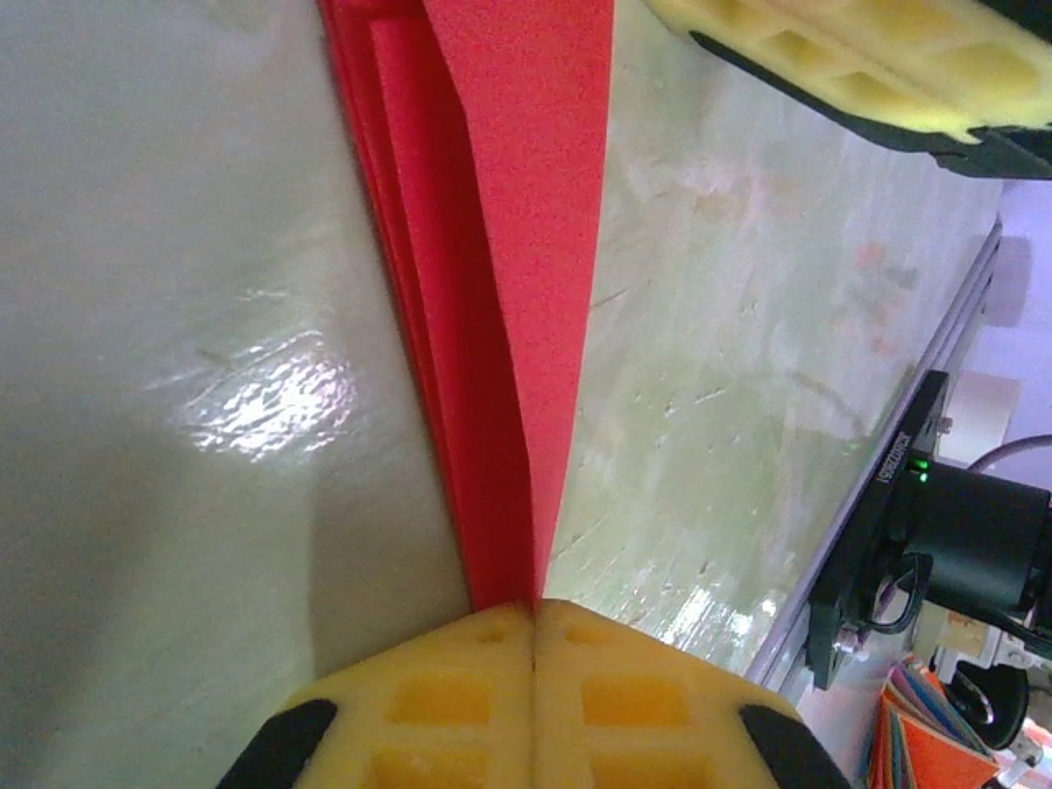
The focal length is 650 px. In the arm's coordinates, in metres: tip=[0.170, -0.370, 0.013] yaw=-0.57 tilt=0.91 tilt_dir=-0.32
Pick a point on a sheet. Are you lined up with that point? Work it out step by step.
Sheet: at (510, 247)
Spot straight below the gripper: (523, 590)
Offset right in the picture ≈ -0.009 m
Offset up in the picture ≈ 0.051 m
Picture right, in the arm's axes = (cos(yaw), sin(yaw)) = (cos(-0.57), sin(-0.57)) = (0.842, -0.540)
Picture up, in the arm's axes = (-sin(yaw), cos(yaw)) = (0.540, 0.842)
Move = offset right × picture right + offset up × picture up = -0.009 × (0.842, -0.540) + 0.051 × (0.540, 0.842) = (0.020, 0.048) m
New position = tip + move = (0.170, -0.370) + (0.020, 0.048) = (0.190, -0.322) m
Length of the move = √(0.020² + 0.048²) = 0.052 m
Lined up (within 0.02 m)? 0.052 ≥ 0.02, so no
